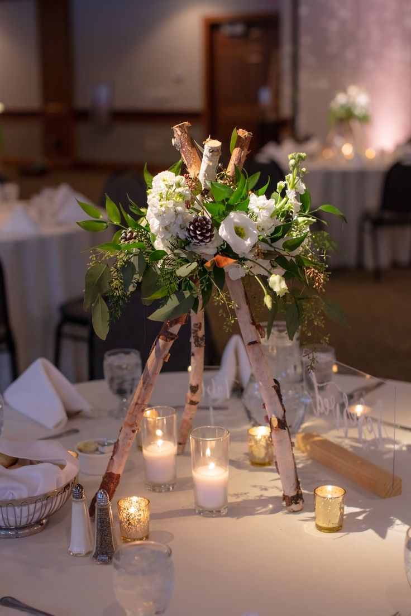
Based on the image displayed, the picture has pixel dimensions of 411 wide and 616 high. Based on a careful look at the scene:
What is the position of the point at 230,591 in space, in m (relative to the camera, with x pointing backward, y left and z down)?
(-1.11, -0.04, 0.41)

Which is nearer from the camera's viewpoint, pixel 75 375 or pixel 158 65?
pixel 75 375

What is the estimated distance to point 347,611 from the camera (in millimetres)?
1056

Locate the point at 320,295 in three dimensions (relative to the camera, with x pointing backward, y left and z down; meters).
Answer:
(-1.35, -0.21, -0.02)

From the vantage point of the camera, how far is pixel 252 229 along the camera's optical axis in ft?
3.85

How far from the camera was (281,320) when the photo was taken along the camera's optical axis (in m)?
1.57

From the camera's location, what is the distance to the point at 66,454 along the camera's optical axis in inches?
54.4

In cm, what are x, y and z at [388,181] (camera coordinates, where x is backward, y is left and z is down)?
(-672, -163, -112)

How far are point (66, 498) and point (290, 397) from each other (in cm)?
53

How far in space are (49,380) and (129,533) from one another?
68cm

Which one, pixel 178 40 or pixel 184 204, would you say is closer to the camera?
pixel 184 204

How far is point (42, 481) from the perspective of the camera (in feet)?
4.17

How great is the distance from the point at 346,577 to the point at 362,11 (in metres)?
9.25

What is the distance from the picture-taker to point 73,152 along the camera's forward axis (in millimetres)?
12336

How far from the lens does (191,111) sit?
1138 centimetres

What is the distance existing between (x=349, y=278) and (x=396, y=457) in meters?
5.47

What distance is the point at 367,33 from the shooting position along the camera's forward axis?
9.33 metres

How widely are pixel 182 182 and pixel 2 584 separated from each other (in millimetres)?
676

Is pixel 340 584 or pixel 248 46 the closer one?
pixel 340 584

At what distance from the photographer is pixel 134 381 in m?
1.85

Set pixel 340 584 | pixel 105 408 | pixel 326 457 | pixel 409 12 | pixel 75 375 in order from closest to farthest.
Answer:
pixel 340 584
pixel 326 457
pixel 105 408
pixel 75 375
pixel 409 12

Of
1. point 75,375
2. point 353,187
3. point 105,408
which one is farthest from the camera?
point 353,187

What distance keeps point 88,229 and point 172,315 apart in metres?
0.25
